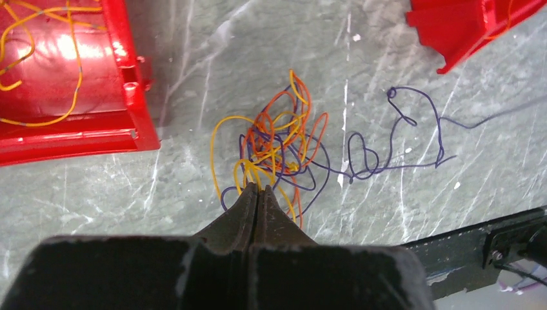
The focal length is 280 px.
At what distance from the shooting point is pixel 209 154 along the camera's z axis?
0.820 ft

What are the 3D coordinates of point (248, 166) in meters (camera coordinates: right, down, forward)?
(-0.023, 0.009, 0.260)

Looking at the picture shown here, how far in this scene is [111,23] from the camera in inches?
5.26

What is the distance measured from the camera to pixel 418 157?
325 mm

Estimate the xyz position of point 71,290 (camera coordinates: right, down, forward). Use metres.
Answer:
(-0.022, 0.015, 0.030)

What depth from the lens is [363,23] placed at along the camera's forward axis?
9.91 inches

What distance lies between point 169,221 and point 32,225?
0.106m

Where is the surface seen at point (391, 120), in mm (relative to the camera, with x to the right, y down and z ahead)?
(127, -39, 296)

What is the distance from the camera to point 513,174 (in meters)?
0.389

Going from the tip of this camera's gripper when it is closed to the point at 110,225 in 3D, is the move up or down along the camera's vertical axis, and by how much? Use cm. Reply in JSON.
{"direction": "down", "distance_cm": 4.4}

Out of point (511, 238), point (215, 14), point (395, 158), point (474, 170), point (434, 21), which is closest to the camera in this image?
point (215, 14)

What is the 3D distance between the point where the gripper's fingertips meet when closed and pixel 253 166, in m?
0.110

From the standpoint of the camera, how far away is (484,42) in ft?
0.800

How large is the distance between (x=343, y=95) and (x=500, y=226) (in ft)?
1.166

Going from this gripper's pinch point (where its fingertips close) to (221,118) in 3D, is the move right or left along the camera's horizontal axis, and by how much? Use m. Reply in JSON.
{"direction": "left", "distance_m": 0.038}

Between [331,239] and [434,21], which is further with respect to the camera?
[331,239]

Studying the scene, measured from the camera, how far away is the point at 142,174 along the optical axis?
0.239m

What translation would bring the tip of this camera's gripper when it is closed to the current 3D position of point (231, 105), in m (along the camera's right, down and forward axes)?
(-0.030, -0.062, 0.092)

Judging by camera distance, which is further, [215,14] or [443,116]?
[443,116]

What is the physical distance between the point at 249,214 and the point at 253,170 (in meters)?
0.163

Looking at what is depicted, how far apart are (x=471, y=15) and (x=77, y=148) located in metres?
0.296

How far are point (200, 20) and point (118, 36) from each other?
9.1 cm

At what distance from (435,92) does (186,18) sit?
261mm

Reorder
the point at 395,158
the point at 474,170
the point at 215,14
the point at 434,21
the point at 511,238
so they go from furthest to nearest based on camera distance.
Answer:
the point at 511,238 > the point at 474,170 > the point at 395,158 > the point at 434,21 > the point at 215,14

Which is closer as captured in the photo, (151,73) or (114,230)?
(151,73)

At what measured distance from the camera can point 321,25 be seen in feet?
0.791

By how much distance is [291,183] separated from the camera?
0.284 meters
